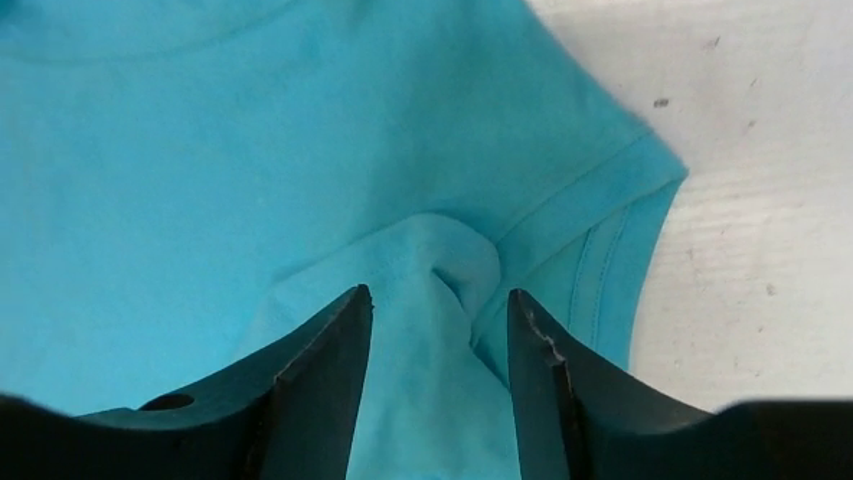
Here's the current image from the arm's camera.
Is 6.3 cm more than the distance from the fingertips to the turquoise cloth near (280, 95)?
(1) No
(2) Yes
1
